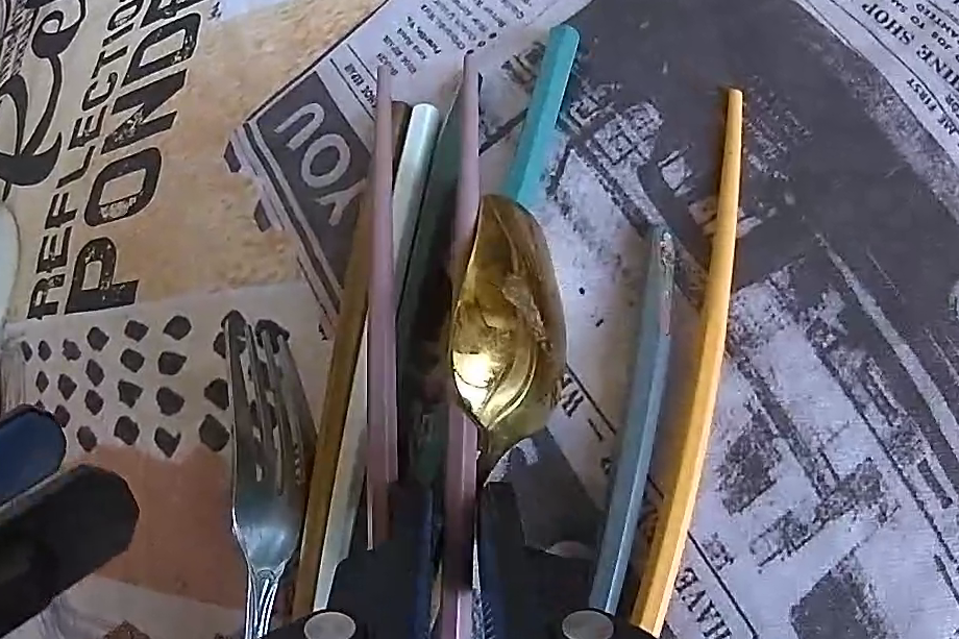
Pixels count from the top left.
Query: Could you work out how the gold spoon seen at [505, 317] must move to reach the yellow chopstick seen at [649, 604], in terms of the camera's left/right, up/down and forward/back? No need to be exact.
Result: 3 centimetres to the right, 5 centimetres down, 1 centimetre back.
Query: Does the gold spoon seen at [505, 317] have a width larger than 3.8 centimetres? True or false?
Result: False.
